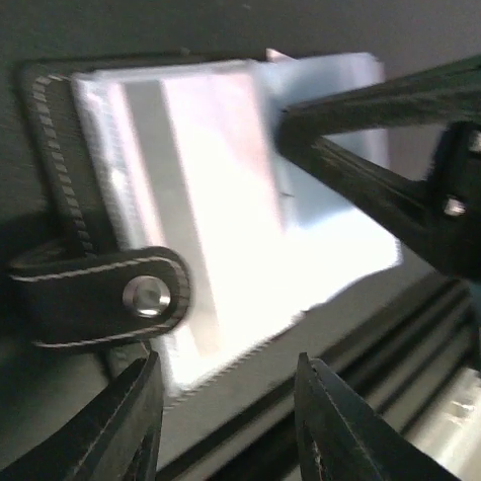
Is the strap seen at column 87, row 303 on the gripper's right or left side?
left

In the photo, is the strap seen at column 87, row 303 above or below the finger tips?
above

